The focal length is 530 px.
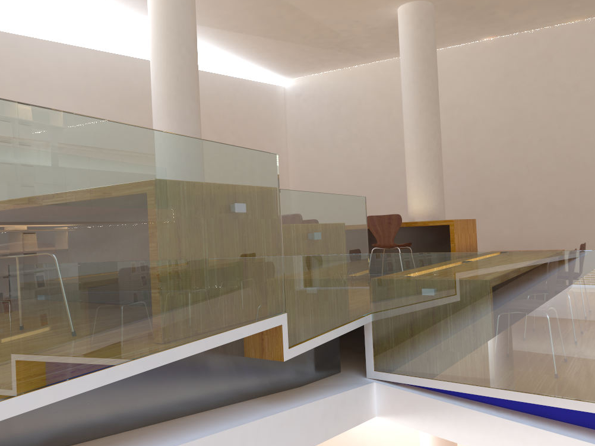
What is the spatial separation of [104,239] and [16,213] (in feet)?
0.96

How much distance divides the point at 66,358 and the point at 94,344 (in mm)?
97

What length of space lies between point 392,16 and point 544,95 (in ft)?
7.51

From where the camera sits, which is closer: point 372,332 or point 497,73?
point 372,332

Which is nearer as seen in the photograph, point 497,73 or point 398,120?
point 497,73

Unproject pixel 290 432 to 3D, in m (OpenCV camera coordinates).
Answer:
(-0.03, 0.97, 2.45)

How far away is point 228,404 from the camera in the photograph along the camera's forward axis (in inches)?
98.1

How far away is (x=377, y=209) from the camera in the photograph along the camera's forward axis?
8.30 metres

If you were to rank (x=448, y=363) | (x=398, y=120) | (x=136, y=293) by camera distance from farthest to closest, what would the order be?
1. (x=398, y=120)
2. (x=448, y=363)
3. (x=136, y=293)

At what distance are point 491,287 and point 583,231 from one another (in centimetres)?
454

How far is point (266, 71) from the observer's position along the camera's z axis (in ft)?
28.5

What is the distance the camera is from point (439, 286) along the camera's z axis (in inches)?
125

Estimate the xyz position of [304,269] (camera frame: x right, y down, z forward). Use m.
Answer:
(0.04, 0.24, 2.71)

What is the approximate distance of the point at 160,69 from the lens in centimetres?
461

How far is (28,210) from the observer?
1.40 m

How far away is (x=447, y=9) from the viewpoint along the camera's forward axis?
20.9ft

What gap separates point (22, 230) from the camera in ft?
4.54

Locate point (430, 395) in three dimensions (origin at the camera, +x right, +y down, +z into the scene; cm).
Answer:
(81, 105, 321)

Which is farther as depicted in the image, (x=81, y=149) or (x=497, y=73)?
(x=497, y=73)

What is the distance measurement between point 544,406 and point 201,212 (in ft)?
7.33

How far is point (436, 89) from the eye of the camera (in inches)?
242

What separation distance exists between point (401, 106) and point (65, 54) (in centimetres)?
473

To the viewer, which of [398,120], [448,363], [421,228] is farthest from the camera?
[398,120]
